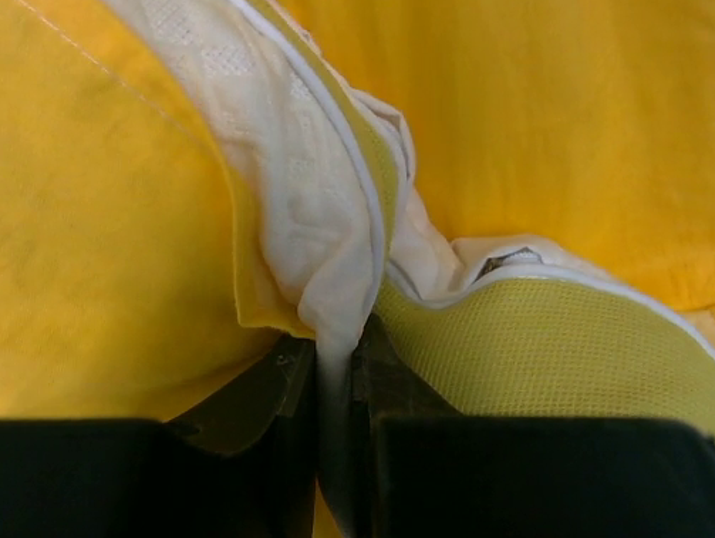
- Depth reading at point 343,372?
- 11.6 cm
- what is distance of point 145,63 to the camera
- 13.5 cm
- How far does point 658,195 lie from the point of view of this shot?
- 19.7 cm
- Find the depth of point 683,53.
- 18.0 cm
- Is point 461,513 nearer to the point the photo was taken from than point 117,34? Yes or no?
- Yes
- In this picture, how far from the camera is point 252,396?
- 9.0 cm
